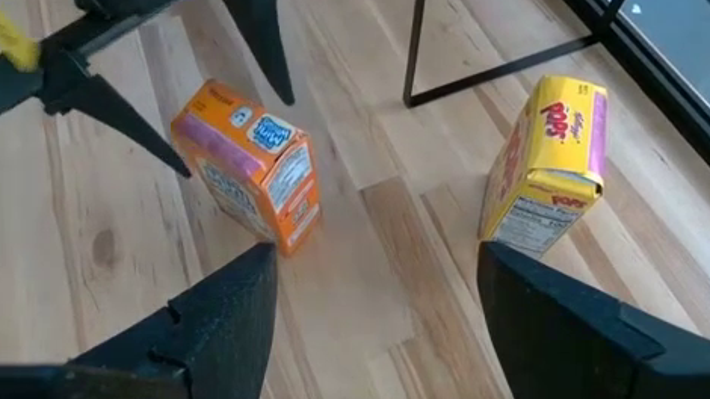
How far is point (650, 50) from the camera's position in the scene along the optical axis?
44.2 cm

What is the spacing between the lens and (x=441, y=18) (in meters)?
0.481

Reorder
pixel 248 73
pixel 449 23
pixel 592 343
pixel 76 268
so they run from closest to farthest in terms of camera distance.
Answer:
pixel 592 343, pixel 76 268, pixel 248 73, pixel 449 23

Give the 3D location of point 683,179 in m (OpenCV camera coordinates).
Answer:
(0.266, -0.017, 0.404)

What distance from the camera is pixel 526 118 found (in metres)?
0.304

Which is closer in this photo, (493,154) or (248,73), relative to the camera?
(493,154)

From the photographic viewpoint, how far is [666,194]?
1.304 feet

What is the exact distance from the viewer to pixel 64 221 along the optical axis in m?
0.380

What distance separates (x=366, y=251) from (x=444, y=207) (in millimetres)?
72

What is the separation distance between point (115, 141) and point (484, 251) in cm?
39.2

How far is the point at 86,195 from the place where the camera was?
390 millimetres

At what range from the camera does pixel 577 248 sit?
37.7 cm

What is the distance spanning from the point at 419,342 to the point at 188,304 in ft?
0.954

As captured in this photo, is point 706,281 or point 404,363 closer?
point 404,363

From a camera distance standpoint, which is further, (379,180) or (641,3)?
(641,3)

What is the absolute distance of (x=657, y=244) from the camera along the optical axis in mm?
379

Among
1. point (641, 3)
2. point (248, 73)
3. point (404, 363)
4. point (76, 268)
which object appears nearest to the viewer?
point (404, 363)

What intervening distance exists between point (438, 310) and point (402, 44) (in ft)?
0.830

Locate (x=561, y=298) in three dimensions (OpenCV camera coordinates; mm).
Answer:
(32, 15, 78)

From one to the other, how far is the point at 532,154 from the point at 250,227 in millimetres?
206

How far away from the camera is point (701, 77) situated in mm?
1549

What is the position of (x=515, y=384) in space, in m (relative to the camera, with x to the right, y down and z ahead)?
(0.029, 0.033, 0.091)

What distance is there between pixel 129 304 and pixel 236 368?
1.031 ft
